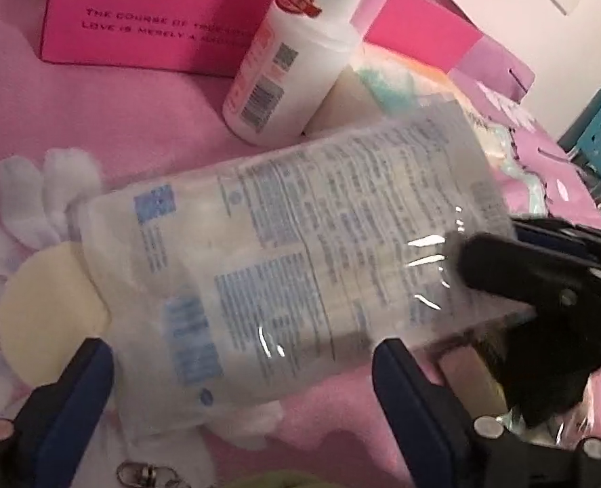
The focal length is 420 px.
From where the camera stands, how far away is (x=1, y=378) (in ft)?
0.308

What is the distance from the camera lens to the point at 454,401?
0.290 ft

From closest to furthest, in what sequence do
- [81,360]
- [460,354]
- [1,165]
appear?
[81,360] → [1,165] → [460,354]

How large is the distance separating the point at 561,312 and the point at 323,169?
91mm

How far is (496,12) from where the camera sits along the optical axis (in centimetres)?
49.2

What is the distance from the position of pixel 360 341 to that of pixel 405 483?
72mm

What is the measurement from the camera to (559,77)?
65.8 centimetres

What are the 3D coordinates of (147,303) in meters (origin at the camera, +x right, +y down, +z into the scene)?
(-0.049, 0.019, 0.126)

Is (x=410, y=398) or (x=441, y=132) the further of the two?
(x=441, y=132)

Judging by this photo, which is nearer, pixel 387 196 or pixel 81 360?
pixel 81 360

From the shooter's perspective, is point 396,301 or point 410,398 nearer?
point 410,398

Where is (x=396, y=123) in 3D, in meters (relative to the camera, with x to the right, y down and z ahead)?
(0.035, -0.042, 0.142)

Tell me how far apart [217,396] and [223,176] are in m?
0.070

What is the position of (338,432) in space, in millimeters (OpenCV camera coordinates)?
(16, 69, 143)

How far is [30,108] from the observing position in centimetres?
14.7

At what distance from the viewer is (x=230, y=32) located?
197mm

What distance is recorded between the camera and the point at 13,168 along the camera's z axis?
0.389ft

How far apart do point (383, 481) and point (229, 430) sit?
0.215ft

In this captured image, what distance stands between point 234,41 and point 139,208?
0.405 ft

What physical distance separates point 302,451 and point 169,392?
52 millimetres

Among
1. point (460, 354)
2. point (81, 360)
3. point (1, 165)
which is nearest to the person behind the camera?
point (81, 360)

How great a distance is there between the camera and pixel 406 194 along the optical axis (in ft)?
0.433

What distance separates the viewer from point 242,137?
0.667 ft
